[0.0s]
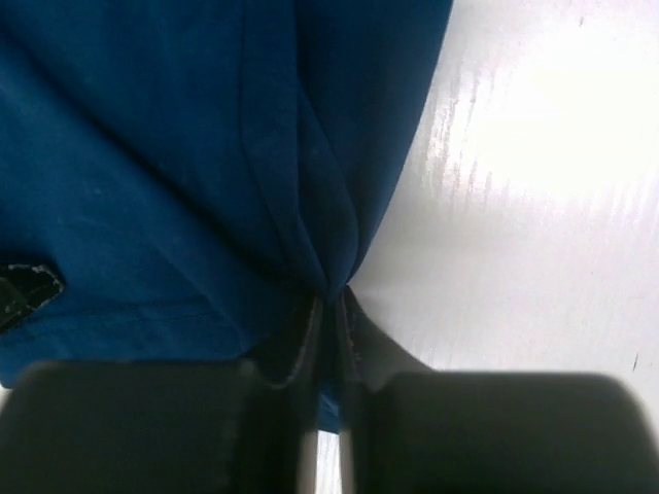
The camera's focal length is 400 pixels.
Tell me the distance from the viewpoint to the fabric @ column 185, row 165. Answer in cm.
Approximately 13.6 centimetres
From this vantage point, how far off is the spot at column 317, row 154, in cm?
Approximately 13.0 centimetres
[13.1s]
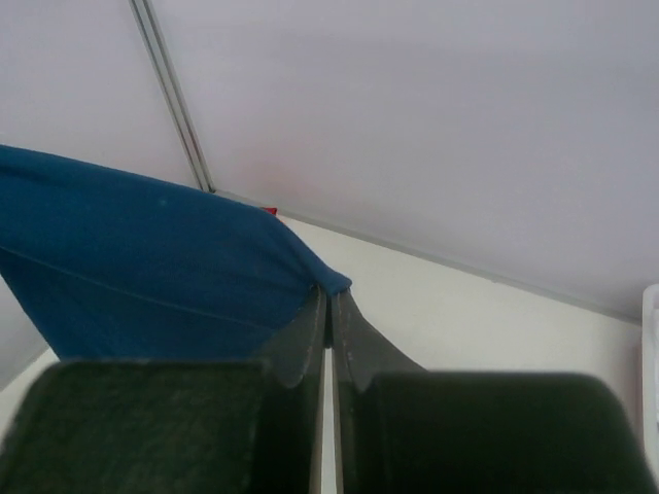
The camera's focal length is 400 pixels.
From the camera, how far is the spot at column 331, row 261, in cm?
Approximately 85.4 centimetres
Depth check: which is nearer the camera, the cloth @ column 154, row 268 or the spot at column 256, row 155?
The cloth @ column 154, row 268
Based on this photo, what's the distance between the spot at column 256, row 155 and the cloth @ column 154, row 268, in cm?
Approximately 76.2 centimetres
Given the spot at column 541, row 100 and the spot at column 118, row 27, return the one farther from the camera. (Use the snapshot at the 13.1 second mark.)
The spot at column 118, row 27
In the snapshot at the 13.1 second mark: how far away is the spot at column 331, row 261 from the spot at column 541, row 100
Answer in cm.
Approximately 47.5 centimetres
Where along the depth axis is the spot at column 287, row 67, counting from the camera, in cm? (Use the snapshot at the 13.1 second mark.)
Approximately 70.5 centimetres
